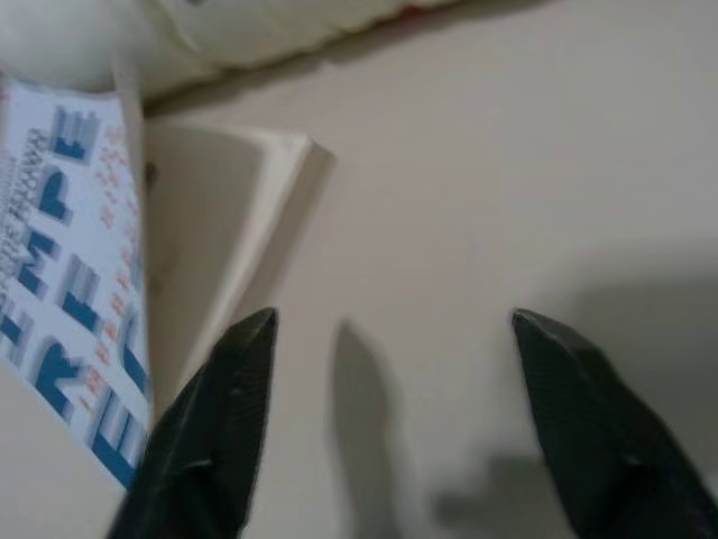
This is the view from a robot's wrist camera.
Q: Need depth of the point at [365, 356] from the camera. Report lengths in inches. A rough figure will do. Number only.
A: 5
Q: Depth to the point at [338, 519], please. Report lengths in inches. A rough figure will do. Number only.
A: 5
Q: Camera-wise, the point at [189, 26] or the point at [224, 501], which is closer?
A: point at [224, 501]
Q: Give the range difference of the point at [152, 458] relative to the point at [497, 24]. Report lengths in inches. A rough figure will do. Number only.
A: -4
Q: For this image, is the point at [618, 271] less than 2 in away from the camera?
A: no
